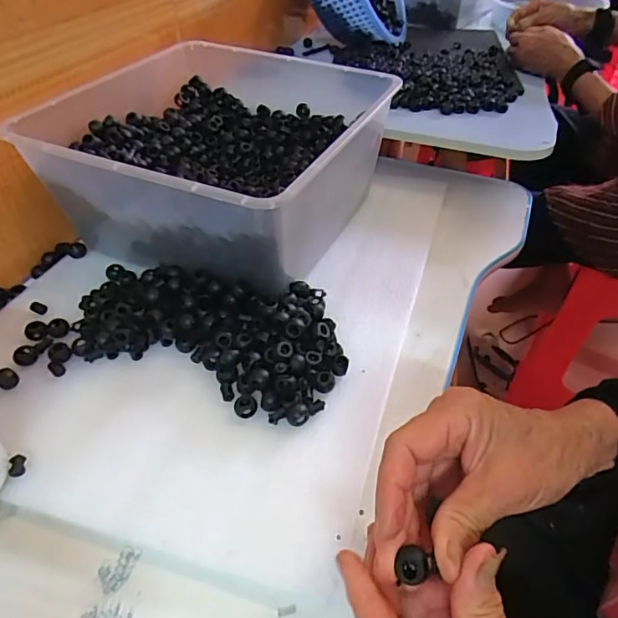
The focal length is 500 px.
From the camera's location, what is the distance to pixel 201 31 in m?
0.948

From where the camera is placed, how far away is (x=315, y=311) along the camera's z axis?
1.498ft

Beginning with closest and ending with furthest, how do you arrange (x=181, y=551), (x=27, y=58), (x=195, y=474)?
(x=181, y=551), (x=195, y=474), (x=27, y=58)

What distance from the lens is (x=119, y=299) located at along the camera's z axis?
1.594 feet

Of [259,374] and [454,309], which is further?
[454,309]

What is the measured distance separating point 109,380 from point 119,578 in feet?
0.523

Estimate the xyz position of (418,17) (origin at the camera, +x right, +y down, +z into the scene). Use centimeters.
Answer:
(22.9, -60.7, 99.9)

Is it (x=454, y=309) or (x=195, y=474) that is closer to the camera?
(x=195, y=474)

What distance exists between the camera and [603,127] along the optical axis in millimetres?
700

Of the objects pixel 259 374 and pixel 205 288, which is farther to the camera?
pixel 205 288

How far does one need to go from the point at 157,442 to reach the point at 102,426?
0.159ft

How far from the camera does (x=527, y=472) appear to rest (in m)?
0.255

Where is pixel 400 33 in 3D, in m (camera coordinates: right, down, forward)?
(0.176, -0.522, 0.914)

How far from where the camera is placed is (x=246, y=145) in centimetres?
62.6

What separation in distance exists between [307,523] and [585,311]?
78.8cm

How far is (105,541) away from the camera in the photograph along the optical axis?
0.355 metres

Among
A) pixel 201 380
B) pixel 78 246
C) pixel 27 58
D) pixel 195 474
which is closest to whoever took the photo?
pixel 195 474

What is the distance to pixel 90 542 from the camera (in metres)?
0.357

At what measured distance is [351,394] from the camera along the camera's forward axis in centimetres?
41.9

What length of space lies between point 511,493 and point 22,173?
0.513 metres

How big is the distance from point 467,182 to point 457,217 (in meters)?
0.095

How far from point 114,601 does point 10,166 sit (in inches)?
15.51

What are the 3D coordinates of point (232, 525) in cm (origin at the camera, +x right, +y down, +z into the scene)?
(-5.0, 14.4, 34.8)
